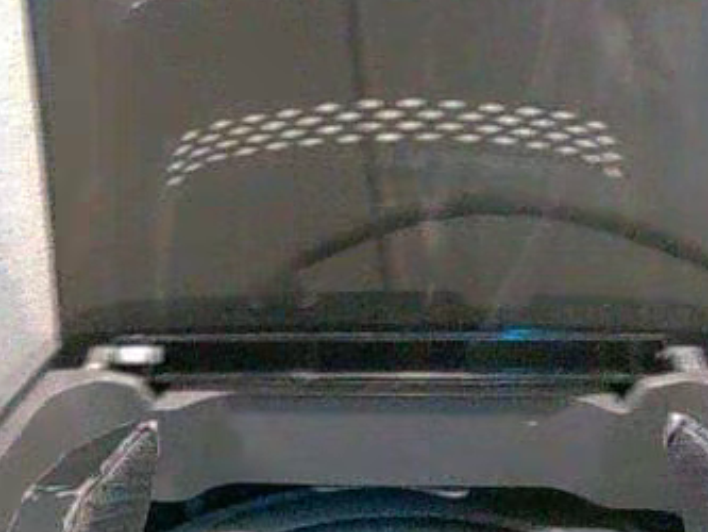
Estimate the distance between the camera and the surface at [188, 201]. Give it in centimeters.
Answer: 52.2 cm
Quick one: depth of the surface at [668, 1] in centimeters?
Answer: 49.1 cm
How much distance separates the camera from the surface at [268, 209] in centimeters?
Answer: 52.5 cm
